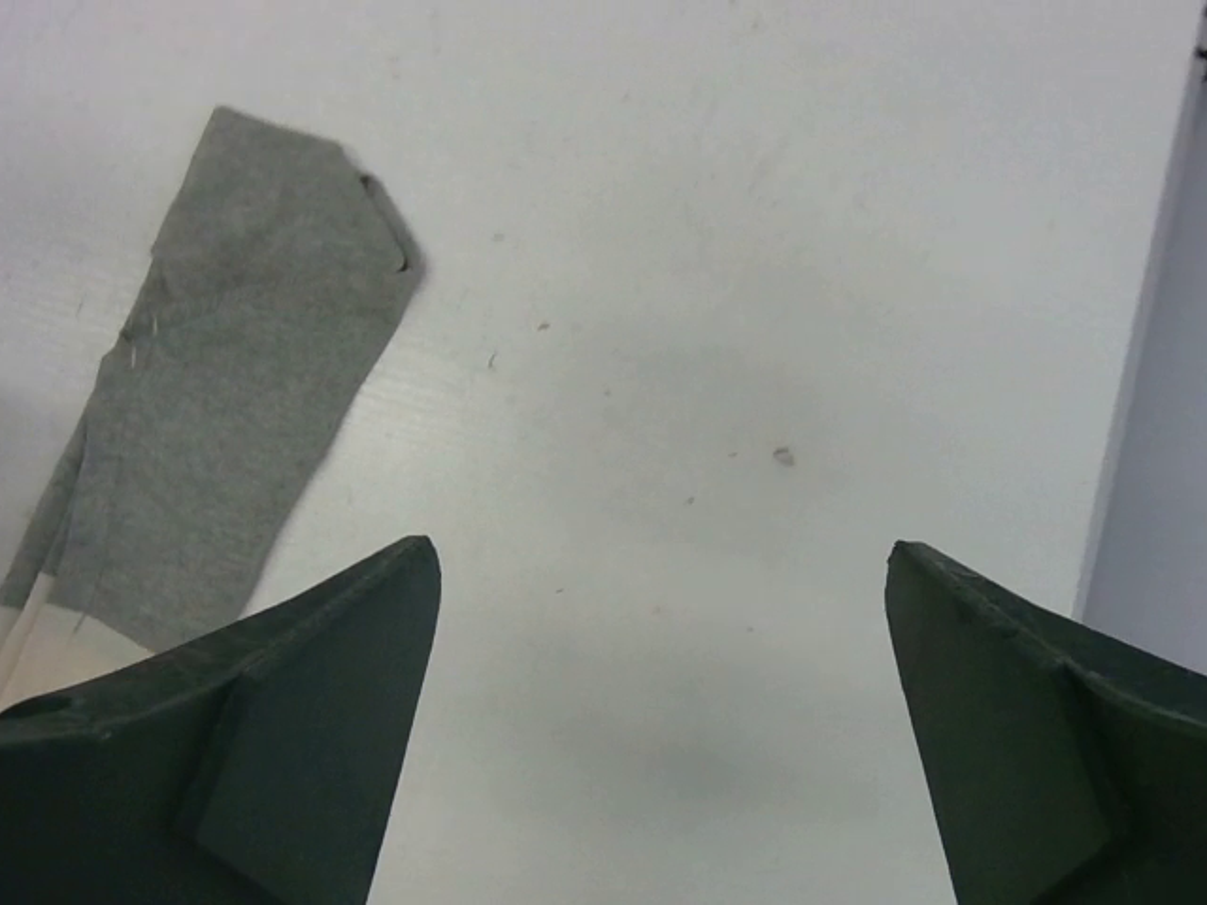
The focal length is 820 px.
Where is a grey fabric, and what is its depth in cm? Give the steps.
Pixel: (285, 272)
Opposite edges: (121, 632), (338, 145)
Span in the image = sqrt((338 - 121)^2 + (632 - 145)^2) = 533 px
Physical span: about 22.5 cm
Distance = focal length * physical span / span in the image = 820 * 22.5 / 533 = 34.6 cm
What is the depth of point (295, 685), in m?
0.09
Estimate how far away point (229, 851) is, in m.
0.08
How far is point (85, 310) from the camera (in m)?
0.33
